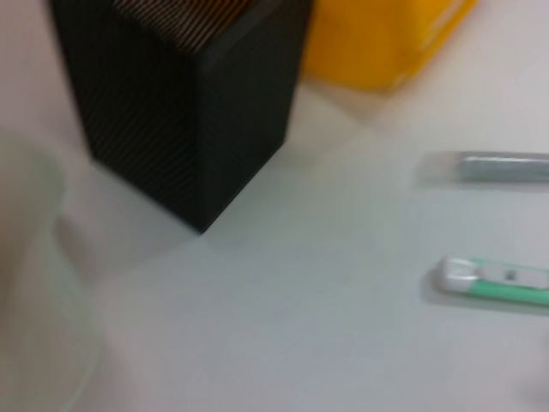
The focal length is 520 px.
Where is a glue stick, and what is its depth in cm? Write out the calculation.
Pixel: (507, 166)
Endpoints: (503, 180), (504, 152)
Size in the image = √((504 − 503)² + (180 − 152)²) = 28 px
True size ≈ 1.6 cm
Distance from the camera = focal length × true size / size in the image = 520 × 1.6 / 28 = 29.7 cm
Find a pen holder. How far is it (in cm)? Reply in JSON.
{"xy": [196, 111], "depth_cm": 17.7}
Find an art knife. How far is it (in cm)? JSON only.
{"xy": [492, 282], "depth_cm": 24.6}
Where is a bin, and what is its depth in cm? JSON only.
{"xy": [385, 43], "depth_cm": 24.8}
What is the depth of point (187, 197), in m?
0.230
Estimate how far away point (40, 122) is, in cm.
27.6
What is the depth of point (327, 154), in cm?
28.6
